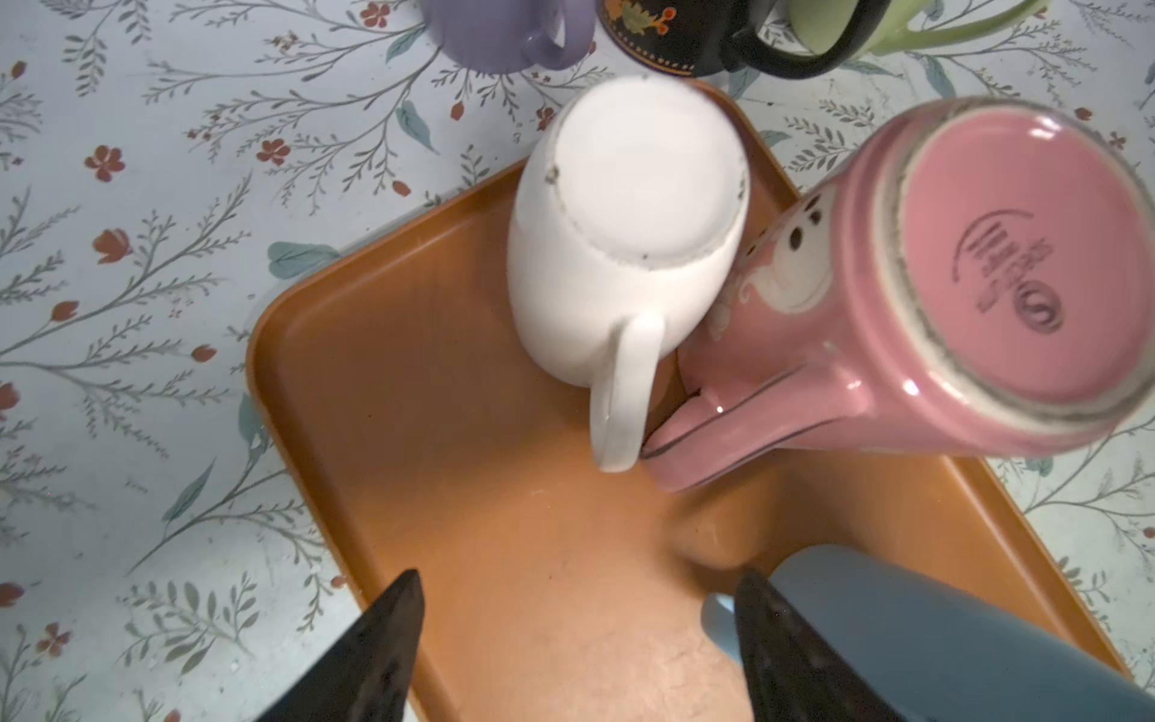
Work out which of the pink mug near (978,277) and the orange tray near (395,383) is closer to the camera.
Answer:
The pink mug is closer.
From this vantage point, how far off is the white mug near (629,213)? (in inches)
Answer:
It's 4.0 in away.
